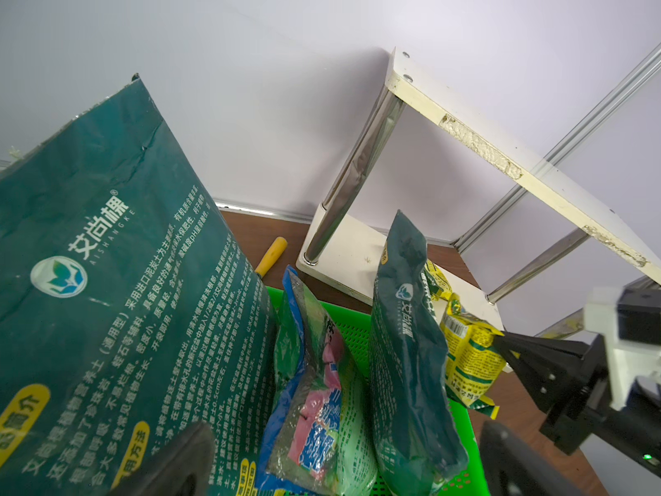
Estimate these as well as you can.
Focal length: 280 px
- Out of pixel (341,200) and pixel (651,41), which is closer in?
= pixel (341,200)
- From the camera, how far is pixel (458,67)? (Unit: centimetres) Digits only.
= 49.6
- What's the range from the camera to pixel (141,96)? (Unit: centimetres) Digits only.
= 17.4
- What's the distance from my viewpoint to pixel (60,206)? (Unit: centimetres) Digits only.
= 12.7
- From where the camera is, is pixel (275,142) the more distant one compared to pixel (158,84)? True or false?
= true
